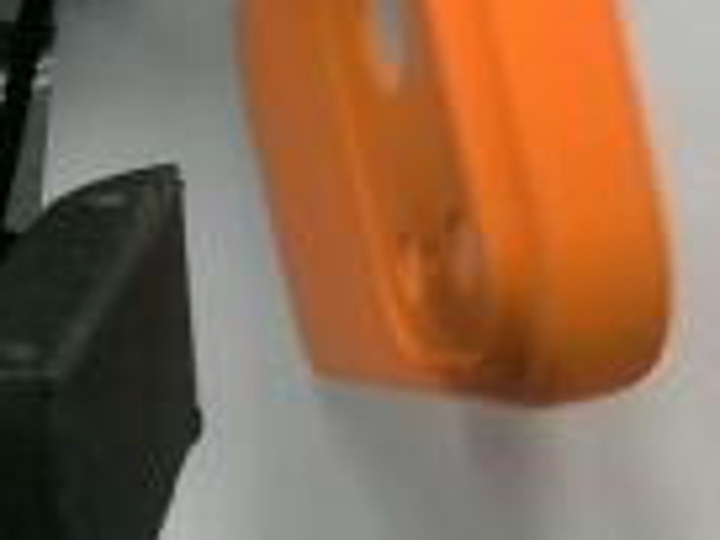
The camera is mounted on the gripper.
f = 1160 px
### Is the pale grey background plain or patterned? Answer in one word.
Plain

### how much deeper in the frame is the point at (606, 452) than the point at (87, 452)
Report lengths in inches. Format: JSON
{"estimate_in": 6.4}

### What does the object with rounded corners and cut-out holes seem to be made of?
Smooth plastic or rubber

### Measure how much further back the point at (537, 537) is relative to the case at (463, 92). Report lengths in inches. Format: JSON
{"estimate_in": 5.6}

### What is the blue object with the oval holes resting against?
The object with the holes is orange, not blue, and it's in front of a plain pale grey surface.

